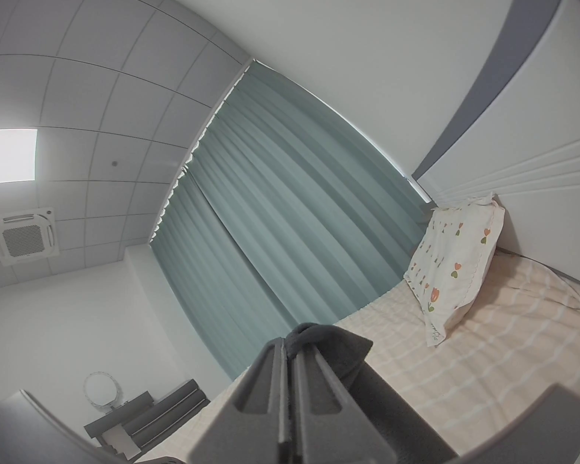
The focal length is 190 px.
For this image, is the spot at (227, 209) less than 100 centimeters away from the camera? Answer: No.
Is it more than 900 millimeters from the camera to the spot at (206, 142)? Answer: Yes.
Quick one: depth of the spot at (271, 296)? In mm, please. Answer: 1904 millimeters.
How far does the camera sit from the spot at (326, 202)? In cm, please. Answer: 157 centimeters.
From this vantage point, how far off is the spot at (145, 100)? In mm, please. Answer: 1353 millimeters.
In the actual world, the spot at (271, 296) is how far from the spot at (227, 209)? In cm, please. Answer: 105 centimeters.
